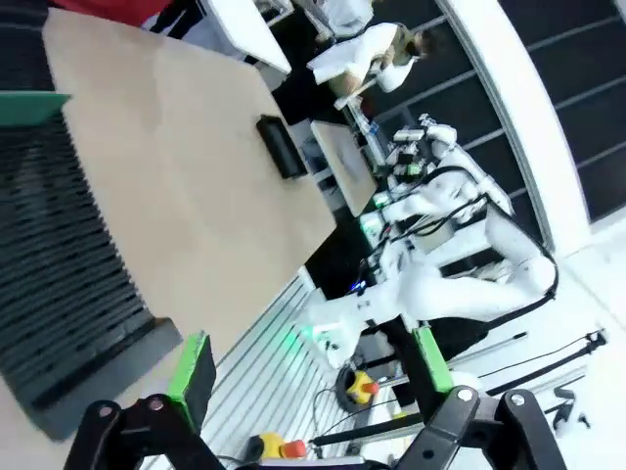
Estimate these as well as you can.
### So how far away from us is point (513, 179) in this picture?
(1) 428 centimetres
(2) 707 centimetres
(1) 428 centimetres

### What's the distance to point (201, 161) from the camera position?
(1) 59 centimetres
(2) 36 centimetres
(1) 59 centimetres

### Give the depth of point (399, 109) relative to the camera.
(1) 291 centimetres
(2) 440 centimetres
(2) 440 centimetres

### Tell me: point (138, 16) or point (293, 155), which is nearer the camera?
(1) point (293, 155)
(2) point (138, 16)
(2) point (138, 16)

